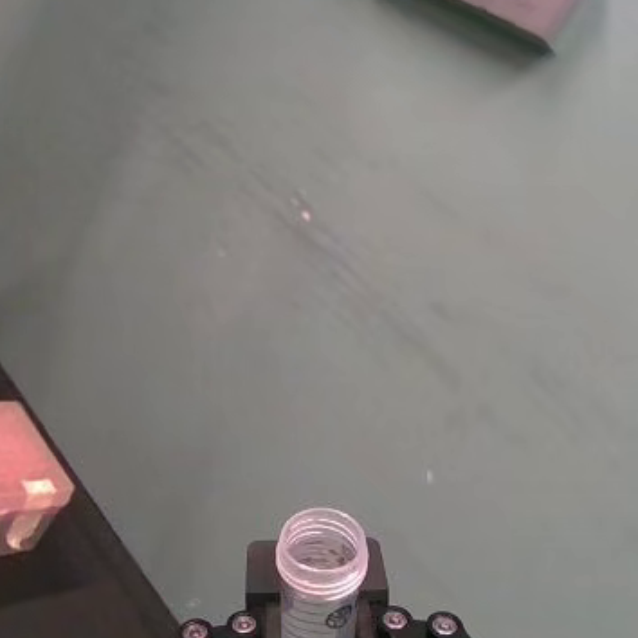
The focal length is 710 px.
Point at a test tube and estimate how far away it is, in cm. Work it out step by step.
Pixel: (323, 554)
Edge pixels: (282, 607), (355, 607)
Span in pixels = 355 - 282 = 73 px
True span ≈ 1.5 cm
Depth = focal length * true span / span in pixels = 710 * 1.5 / 73 = 14.6 cm
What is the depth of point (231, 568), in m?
0.89
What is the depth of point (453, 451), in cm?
74.1
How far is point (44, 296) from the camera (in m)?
1.13
